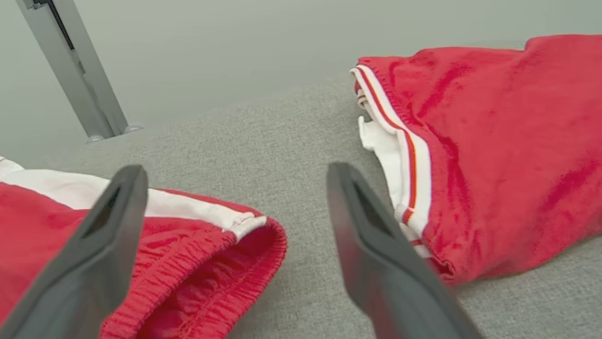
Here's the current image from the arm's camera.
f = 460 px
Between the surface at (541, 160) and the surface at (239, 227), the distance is 0.162 m.
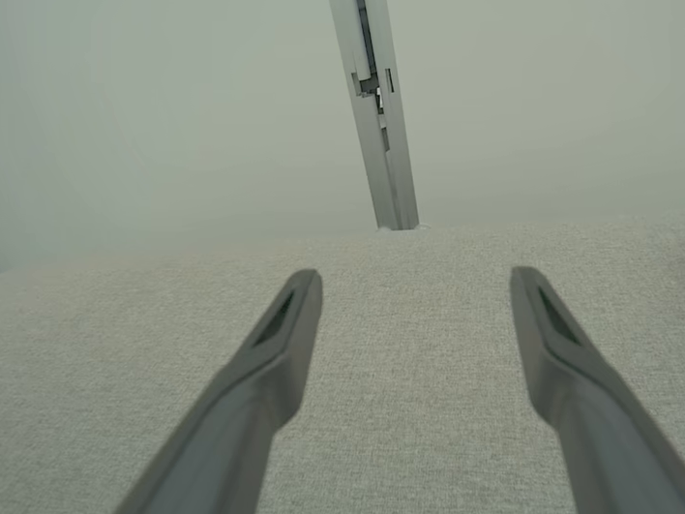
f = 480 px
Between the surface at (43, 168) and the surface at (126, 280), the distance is 0.616 m.
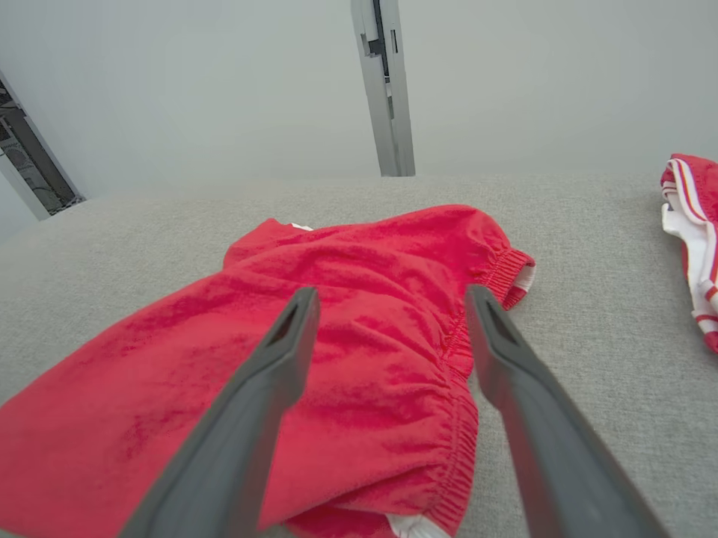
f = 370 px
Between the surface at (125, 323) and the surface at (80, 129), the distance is 1.039 m.
